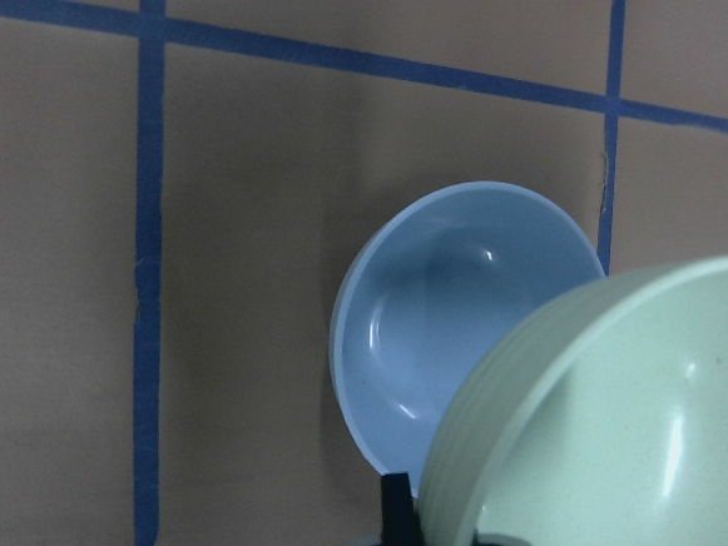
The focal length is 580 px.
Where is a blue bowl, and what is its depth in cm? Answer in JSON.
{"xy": [479, 253], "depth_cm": 27.8}
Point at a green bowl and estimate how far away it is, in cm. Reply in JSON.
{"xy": [610, 432], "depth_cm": 19.0}
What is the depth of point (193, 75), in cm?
24.1
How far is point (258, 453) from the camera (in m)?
0.27
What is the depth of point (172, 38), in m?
0.24
